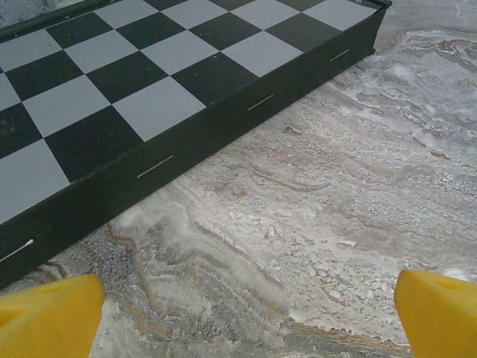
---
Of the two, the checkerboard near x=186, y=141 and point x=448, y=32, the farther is point x=448, y=32.
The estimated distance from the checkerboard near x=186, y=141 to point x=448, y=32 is 0.276 m.
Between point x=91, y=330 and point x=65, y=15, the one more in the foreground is point x=91, y=330.
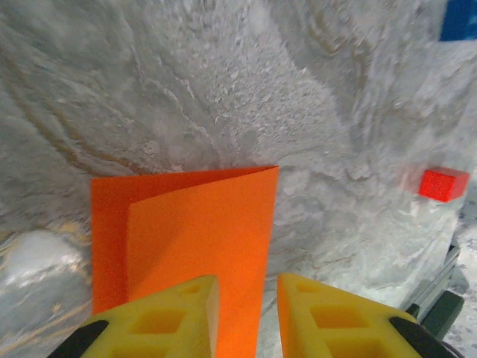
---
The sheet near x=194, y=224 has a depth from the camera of 0.137 m.
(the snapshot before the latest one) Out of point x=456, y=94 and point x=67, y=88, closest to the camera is point x=67, y=88.
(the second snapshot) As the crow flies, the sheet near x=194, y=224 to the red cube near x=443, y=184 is 0.296 m.
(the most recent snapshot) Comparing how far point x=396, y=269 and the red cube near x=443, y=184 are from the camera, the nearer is the red cube near x=443, y=184.
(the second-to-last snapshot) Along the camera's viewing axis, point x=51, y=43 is 0.212 m out.
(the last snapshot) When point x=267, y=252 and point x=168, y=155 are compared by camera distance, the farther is point x=267, y=252.
